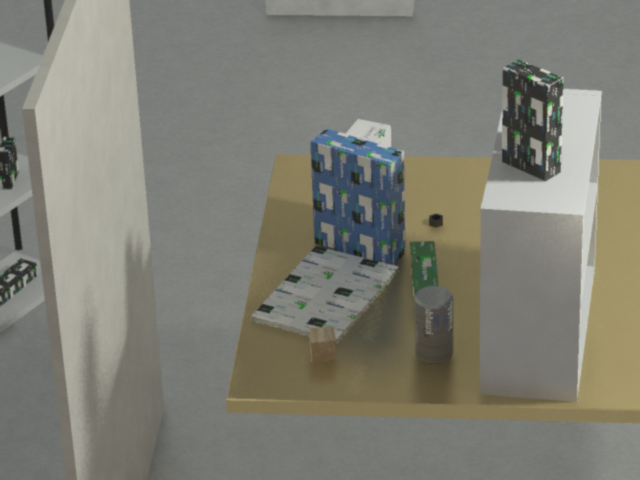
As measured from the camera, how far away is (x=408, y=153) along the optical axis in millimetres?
5812

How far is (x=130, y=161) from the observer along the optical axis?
448.6 cm

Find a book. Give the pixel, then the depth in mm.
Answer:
(325, 293), 4146 mm

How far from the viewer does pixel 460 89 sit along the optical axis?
6.078 meters

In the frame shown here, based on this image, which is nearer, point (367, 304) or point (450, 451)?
point (367, 304)

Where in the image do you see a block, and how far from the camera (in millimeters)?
(322, 344), 3969 millimeters

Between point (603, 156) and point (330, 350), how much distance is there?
6.425 ft

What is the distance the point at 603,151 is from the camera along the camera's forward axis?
5.789m

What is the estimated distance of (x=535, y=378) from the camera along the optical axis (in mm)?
3858

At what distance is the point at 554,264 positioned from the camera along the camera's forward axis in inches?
146.87

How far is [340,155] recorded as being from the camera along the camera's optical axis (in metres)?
4.161

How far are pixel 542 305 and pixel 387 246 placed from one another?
49.9 cm

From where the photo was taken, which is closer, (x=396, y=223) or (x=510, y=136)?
(x=510, y=136)

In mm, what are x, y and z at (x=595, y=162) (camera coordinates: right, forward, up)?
(481, 4063, 135)

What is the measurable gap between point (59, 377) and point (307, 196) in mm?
750

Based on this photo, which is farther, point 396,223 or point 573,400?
point 396,223

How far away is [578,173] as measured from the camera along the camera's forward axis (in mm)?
3778

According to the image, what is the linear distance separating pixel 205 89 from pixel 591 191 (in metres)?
2.224

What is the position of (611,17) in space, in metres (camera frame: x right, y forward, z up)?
(0.800, 6.390, 0.611)
